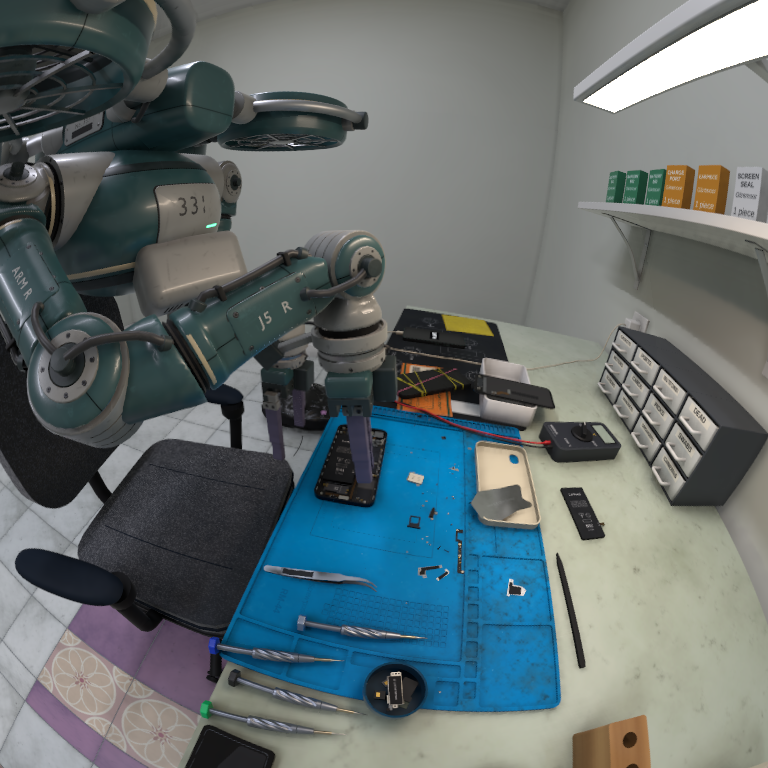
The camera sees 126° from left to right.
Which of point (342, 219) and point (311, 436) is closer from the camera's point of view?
point (311, 436)

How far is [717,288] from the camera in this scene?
1.546 ft

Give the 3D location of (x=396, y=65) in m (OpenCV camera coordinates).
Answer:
(0.072, -1.837, 1.413)

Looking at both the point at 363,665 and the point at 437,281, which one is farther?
the point at 437,281

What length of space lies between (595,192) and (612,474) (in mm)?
1197

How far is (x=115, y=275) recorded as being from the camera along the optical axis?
30.2 cm

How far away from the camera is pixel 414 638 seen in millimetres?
256

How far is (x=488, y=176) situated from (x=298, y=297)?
1937 millimetres

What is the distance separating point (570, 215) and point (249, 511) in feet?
5.677

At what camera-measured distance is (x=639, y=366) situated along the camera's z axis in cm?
57.2

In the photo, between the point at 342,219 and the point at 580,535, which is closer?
the point at 580,535

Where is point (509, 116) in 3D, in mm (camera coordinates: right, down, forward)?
(710, -1513, 1472)

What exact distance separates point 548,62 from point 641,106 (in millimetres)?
1146

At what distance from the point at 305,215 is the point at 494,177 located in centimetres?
116.1

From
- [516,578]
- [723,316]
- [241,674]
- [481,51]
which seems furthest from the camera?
[481,51]

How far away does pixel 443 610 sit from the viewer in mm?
287

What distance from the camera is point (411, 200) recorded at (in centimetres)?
182.7

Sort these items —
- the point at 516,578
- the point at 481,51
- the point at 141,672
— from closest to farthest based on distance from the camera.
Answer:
the point at 516,578
the point at 141,672
the point at 481,51

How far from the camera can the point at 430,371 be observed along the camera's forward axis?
27.18 inches

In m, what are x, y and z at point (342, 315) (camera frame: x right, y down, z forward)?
(-0.034, -0.056, 0.277)

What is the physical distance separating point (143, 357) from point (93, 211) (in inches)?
9.21

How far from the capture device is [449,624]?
0.273 meters

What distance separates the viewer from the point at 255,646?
0.234 meters
